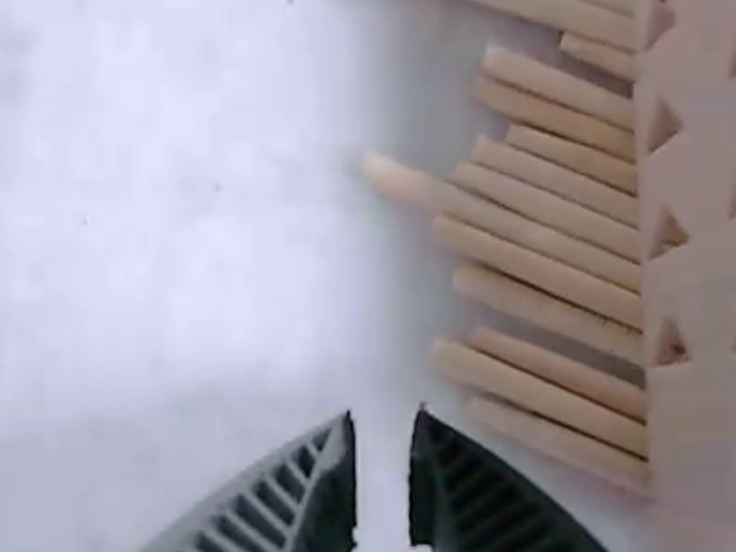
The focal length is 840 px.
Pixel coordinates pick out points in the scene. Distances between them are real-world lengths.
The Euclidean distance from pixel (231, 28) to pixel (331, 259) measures 5cm.
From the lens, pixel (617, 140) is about 15cm away.
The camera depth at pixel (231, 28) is 15cm.
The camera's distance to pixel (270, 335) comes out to 14cm.
